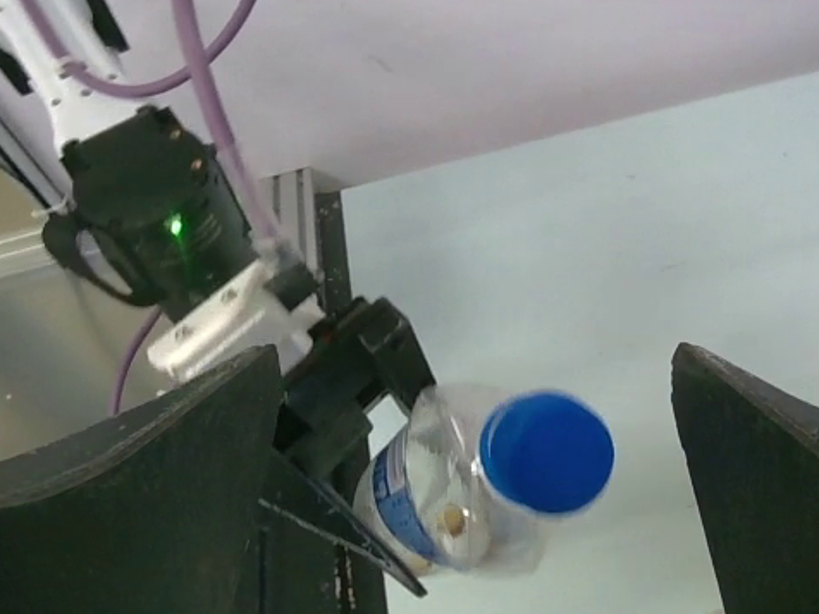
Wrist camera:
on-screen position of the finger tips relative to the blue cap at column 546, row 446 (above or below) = above
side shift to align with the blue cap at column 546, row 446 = right by 0.018 m
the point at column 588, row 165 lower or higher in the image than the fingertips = higher
